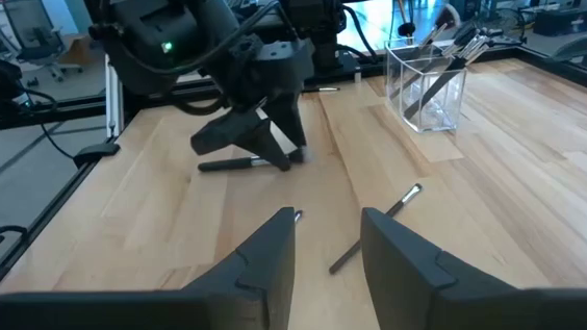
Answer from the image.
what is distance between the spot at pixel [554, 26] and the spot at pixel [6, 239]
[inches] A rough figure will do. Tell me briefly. I get 176 inches.
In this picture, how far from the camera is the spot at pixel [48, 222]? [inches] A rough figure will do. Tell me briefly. Close to 15 inches.
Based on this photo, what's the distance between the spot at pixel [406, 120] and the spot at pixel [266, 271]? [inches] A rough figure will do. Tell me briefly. Close to 17 inches.
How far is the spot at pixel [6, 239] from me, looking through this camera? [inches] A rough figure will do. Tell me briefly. Somewhere near 13 inches.
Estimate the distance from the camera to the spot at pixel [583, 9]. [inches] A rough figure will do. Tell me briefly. Maybe 131 inches.
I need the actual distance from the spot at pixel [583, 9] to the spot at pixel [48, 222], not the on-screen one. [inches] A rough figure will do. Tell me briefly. Around 182 inches.
